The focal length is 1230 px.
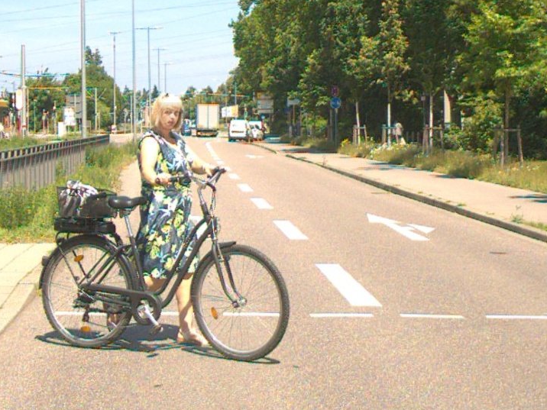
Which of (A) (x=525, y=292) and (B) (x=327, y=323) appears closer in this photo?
(B) (x=327, y=323)

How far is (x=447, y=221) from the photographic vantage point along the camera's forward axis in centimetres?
1976

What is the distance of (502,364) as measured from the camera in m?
7.99

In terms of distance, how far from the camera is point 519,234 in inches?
693

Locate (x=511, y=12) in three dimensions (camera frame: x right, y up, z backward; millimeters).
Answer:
(6048, 4666, -31445)

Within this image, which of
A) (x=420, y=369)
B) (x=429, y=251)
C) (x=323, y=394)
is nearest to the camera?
(x=323, y=394)

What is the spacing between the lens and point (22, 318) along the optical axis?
956 cm

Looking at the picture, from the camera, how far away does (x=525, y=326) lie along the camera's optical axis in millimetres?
9542

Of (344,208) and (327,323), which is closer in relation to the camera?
(327,323)

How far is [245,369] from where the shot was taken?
772 centimetres

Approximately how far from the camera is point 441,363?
799 cm

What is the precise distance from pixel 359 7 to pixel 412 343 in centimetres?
5121

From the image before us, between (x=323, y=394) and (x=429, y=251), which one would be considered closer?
(x=323, y=394)

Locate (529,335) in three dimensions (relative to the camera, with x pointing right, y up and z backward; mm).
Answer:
(1832, -888, -9042)

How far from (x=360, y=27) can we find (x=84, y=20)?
20.5m

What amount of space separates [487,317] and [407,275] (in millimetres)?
2671

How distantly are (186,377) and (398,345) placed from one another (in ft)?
5.61

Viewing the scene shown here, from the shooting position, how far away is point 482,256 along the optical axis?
14423mm

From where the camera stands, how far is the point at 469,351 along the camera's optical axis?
8.47 m

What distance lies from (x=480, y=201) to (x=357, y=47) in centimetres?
3719

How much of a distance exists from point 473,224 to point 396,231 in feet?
5.93

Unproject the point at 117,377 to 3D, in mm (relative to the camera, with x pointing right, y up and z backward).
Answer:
(-973, -1021, -7720)

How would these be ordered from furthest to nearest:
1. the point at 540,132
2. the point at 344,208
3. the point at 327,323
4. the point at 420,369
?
the point at 540,132 → the point at 344,208 → the point at 327,323 → the point at 420,369
